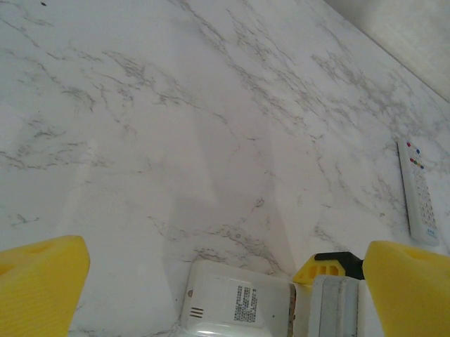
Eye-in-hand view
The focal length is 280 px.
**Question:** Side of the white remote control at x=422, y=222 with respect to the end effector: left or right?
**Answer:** Right.

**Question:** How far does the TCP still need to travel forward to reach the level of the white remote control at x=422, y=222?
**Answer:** 9.8 in.

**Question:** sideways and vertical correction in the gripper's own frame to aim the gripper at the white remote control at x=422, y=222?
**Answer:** Right 11.5 in; down 7.9 in.

